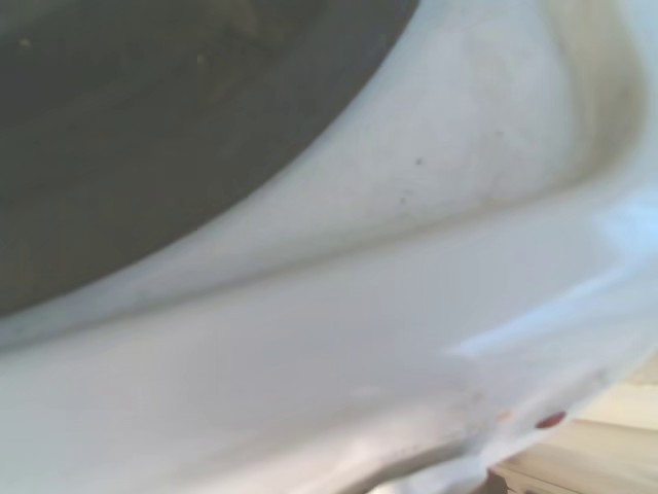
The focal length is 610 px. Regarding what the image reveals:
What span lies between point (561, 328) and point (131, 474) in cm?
8.0

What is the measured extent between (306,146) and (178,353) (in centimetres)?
4.3

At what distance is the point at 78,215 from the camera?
95 mm

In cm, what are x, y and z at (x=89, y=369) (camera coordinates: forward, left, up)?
(9.1, 3.6, -1.7)

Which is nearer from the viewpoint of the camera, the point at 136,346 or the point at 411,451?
the point at 136,346

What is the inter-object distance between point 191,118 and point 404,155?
40 mm

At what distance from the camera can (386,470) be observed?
13.5cm

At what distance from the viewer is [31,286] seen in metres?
0.09

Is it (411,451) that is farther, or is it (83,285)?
(411,451)

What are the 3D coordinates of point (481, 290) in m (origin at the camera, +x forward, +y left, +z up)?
(0.110, -0.026, -0.007)

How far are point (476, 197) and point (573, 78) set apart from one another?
1.46 inches

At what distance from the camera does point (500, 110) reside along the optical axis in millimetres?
125

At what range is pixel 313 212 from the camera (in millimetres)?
109

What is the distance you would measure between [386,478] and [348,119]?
7.9 centimetres

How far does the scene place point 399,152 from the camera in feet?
0.38

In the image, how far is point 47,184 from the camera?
0.10 meters

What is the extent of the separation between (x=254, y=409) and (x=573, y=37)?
0.10 meters

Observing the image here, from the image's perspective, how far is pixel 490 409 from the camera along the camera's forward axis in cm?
12.7

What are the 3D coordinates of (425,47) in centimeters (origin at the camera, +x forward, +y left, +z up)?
(12.2, -1.7, 4.0)

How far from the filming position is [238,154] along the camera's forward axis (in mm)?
105
